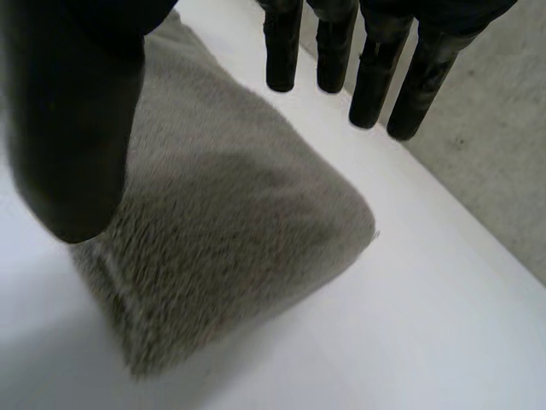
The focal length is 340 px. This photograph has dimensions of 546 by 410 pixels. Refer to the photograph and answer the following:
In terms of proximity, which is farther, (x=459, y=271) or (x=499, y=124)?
(x=499, y=124)

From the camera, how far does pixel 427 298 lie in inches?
15.01

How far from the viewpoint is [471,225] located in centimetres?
57.6

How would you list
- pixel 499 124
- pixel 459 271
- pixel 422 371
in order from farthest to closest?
pixel 499 124 → pixel 459 271 → pixel 422 371

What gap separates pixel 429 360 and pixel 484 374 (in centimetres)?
8.0

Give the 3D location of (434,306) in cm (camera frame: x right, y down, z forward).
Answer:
(18.7, 11.8, 38.0)

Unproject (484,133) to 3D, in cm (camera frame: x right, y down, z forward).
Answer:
(37.6, -12.0, 58.4)

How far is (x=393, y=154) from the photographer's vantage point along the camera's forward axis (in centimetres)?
60.7

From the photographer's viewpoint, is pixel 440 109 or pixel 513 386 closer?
pixel 513 386

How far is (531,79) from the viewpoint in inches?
21.03

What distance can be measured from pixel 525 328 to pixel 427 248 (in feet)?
0.568

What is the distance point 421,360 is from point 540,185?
0.416 metres

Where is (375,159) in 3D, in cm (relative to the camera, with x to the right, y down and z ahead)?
(17.3, -7.0, 55.1)

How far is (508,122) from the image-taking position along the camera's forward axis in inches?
22.09

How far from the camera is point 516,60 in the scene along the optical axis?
21.32 inches

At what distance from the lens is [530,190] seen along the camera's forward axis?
1.830ft

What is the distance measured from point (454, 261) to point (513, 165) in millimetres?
239

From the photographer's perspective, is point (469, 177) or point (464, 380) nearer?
point (464, 380)

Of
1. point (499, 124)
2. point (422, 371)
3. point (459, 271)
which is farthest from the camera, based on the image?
point (499, 124)

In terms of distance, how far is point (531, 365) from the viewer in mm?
403

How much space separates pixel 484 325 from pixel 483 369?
6.6 cm

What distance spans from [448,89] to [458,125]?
0.069 metres

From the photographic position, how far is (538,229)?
1.834 feet
